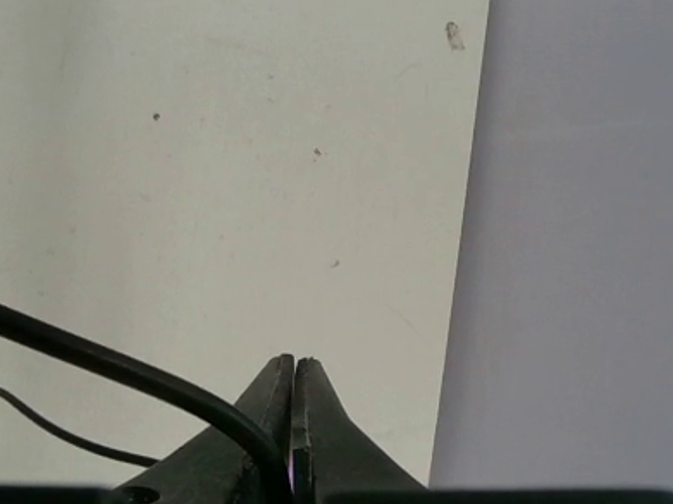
camera distance point x=520, y=18 minus point x=298, y=131 (centimetres):
16
camera proximity point x=575, y=274 vs point x=501, y=18:
point x=575, y=274
proximity winner point x=524, y=114 vs point x=321, y=286:
point x=321, y=286
point x=281, y=79 z distance from camera (centimetres):
51
true distance point x=321, y=286 to point x=520, y=18 (centimetres):
36
